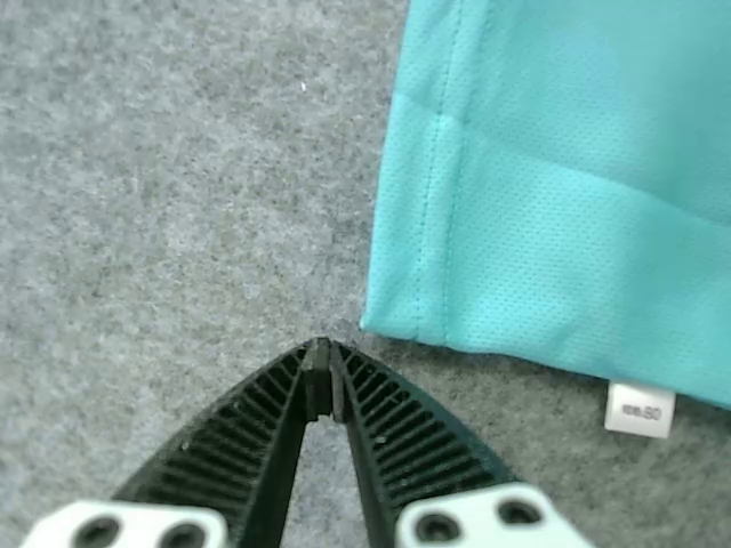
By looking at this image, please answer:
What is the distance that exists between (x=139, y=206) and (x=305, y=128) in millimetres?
48

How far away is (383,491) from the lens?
0.08 meters

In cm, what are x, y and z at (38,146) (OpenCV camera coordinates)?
(-8.4, -3.3, 13.9)

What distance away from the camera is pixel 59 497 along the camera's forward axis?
144 millimetres

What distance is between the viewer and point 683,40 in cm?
11.7

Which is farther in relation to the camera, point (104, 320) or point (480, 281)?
point (104, 320)

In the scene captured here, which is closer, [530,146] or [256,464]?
[256,464]

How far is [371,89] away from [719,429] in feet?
0.39

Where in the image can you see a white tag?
[639,407]

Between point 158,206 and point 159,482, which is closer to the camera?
point 159,482

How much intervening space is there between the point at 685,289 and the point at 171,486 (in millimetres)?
114

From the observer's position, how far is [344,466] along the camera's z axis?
0.446 feet

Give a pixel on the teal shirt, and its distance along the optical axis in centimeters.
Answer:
(548, 171), 11.9 centimeters

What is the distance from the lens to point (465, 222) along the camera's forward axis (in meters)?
0.12

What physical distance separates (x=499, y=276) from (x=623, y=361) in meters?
0.03

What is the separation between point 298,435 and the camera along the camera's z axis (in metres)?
0.11

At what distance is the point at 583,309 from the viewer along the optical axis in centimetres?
11.7

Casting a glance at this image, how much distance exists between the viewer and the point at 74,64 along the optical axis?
0.448 ft

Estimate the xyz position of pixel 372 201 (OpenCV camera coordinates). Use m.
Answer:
(0.005, -0.017, 0.132)
